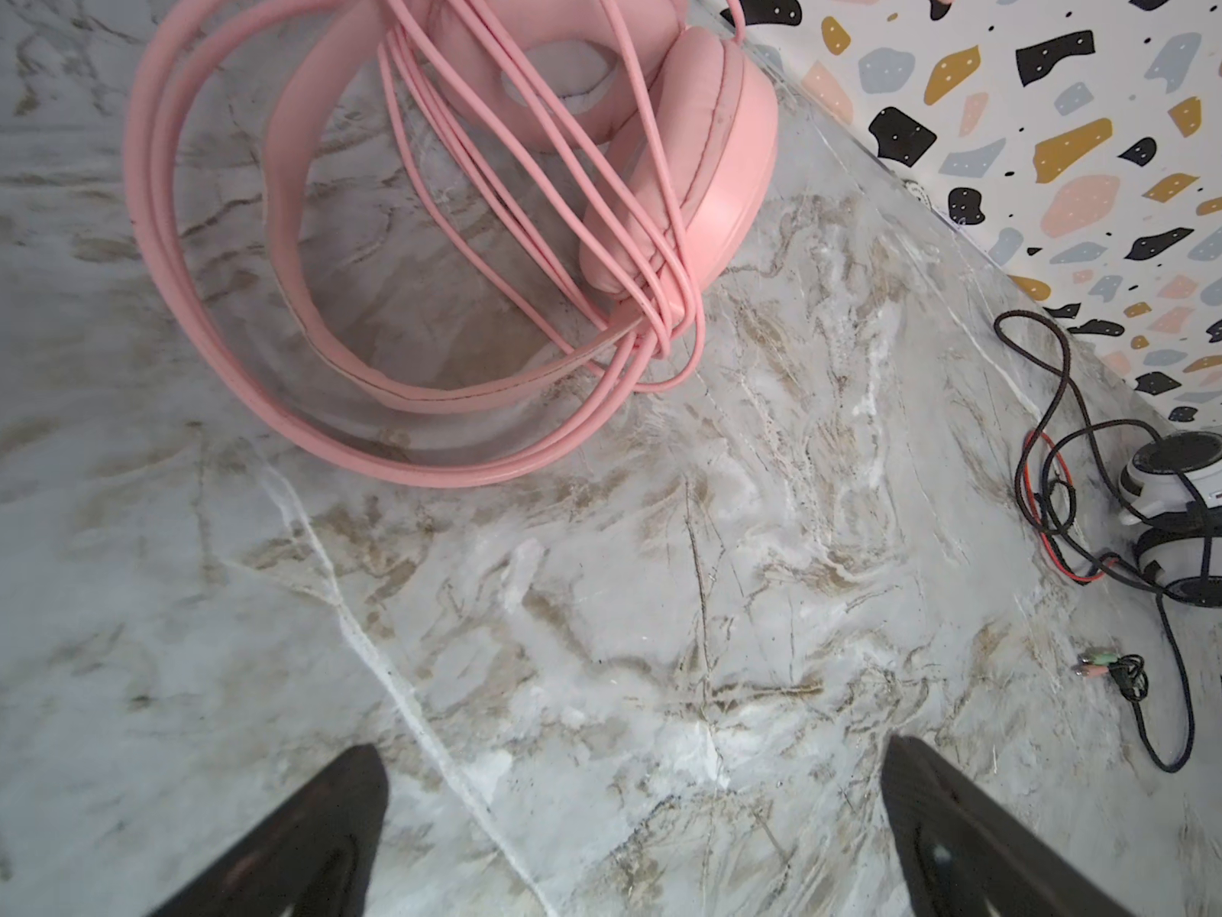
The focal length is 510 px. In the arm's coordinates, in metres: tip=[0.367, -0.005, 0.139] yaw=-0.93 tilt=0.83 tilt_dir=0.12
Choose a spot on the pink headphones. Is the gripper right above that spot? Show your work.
Pink headphones: at (683, 166)
Where the gripper would land: (472, 690)
Offset right in the image ≈ 0.039 m
Offset up in the image ≈ 0.169 m
Image right, in the arm's axes = (cos(yaw), sin(yaw)) = (cos(-0.93), sin(-0.93)) = (0.598, -0.802)
Image up, in the arm's axes = (-sin(yaw), cos(yaw)) = (0.802, 0.598)
Move = offset right × image right + offset up × image up = 0.039 × (0.598, -0.802) + 0.169 × (0.802, 0.598) = (0.159, 0.070) m
Target = tip + move = (0.367, -0.005) + (0.159, 0.070) = (0.526, 0.065) m
Length of the move = √(0.159² + 0.070²) = 0.174 m
Lined up (within 0.02 m)? 0.174 ≥ 0.02, so no
